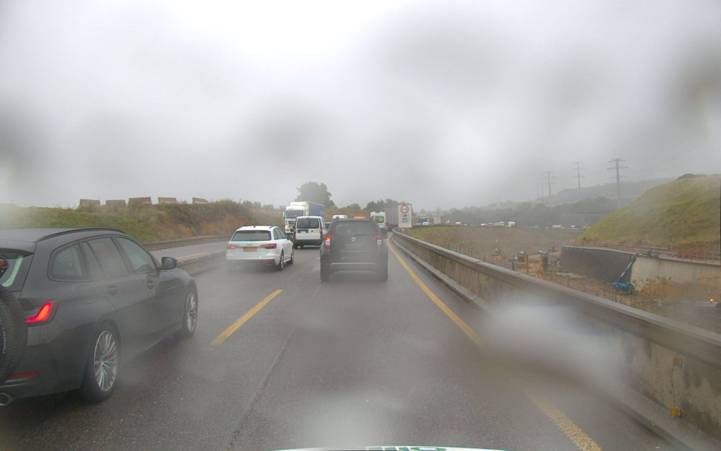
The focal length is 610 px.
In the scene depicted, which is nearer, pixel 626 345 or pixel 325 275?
pixel 626 345

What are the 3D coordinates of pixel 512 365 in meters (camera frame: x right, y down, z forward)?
(1.67, 1.57, 6.95)

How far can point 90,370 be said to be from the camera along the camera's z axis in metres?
4.88

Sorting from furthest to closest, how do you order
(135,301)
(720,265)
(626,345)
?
1. (720,265)
2. (135,301)
3. (626,345)

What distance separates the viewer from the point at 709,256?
73868mm

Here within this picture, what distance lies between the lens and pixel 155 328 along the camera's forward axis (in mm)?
6604

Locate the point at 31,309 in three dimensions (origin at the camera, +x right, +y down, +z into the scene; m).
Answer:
(-2.28, 0.57, 4.12)

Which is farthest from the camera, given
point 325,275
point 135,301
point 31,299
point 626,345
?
point 325,275

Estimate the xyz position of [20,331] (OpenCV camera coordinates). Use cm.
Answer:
(-235, 71, 412)

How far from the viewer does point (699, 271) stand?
233ft

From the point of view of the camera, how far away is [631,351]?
504 cm

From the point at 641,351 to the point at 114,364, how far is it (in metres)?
4.15

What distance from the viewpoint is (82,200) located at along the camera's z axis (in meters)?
58.0

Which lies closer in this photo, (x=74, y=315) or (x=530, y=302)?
(x=74, y=315)

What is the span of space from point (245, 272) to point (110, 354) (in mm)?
13560

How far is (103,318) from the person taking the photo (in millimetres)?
5124

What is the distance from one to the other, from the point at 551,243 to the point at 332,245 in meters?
7.61

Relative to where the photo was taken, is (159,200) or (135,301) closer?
(135,301)

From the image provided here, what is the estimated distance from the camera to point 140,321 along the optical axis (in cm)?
628

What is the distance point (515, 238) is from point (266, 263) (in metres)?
11.3

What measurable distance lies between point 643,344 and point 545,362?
2064mm

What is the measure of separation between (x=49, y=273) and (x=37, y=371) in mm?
662

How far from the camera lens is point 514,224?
8.70 m
